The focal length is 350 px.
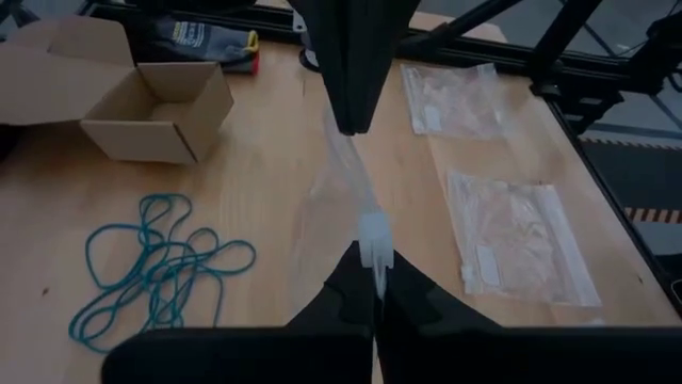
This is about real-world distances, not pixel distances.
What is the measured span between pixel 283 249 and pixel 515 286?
245 millimetres

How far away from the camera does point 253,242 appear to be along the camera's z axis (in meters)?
0.339

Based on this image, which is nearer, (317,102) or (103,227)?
(103,227)

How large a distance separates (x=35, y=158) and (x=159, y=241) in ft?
0.547

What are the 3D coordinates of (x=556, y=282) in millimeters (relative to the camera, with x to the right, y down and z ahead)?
(233, 95, 374)

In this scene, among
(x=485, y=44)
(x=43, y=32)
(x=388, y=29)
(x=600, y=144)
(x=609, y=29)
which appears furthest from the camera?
(x=609, y=29)

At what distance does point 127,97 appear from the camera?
37.6 cm

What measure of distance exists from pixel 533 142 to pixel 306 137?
0.342 metres

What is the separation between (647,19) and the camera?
3010mm

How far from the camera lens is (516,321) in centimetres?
33.8

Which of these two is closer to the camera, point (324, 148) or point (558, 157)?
point (324, 148)

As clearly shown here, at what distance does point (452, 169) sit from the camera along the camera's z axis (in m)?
0.451

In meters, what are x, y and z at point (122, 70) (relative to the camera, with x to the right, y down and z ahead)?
(-0.248, -0.139, 0.382)

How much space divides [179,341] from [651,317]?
1.634 feet

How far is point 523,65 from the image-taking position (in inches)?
24.56

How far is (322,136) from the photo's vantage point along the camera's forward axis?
443 millimetres

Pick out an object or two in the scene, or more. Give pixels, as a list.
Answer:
- teal rubber bands [149, 266]

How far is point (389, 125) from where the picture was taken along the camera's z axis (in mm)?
481
